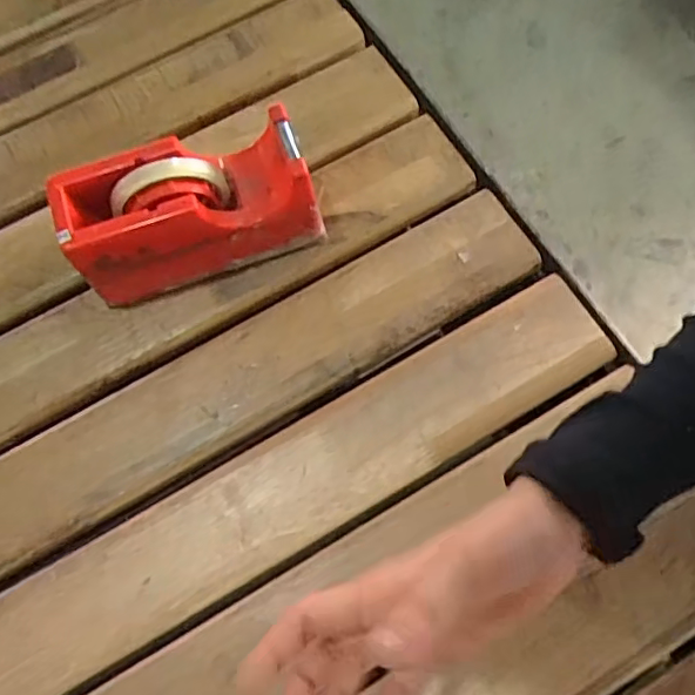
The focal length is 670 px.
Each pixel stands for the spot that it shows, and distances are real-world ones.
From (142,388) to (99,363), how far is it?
5.1cm

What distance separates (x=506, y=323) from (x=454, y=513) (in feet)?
0.546

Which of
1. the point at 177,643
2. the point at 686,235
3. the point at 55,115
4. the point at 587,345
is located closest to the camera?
the point at 177,643

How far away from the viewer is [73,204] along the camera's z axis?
0.513 meters

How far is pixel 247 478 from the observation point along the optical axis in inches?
21.02

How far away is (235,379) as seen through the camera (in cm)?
55.8

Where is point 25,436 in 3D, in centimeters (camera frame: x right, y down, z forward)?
(-26.6, 7.3, 55.1)

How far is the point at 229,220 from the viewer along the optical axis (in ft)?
1.738

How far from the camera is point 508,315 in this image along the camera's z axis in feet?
1.877

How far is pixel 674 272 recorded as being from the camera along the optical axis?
4.406 ft

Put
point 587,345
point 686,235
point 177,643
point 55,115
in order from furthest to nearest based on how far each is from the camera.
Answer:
point 686,235 > point 55,115 > point 587,345 > point 177,643

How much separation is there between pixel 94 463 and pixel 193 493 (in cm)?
8.3

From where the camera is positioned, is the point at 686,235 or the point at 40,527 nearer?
the point at 40,527

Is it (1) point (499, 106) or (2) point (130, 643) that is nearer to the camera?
(2) point (130, 643)

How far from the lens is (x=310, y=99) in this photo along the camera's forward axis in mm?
638

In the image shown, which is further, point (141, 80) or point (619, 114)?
point (619, 114)

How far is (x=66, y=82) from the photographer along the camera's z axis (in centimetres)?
67.8

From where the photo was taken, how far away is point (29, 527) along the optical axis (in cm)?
52.7

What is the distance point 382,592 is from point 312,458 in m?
0.242

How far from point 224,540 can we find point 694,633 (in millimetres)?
355

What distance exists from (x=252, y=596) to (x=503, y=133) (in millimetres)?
1186

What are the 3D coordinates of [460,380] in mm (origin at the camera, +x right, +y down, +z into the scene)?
(94, 28, 553)

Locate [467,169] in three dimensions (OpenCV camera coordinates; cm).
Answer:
(11.1, -16.4, 61.3)
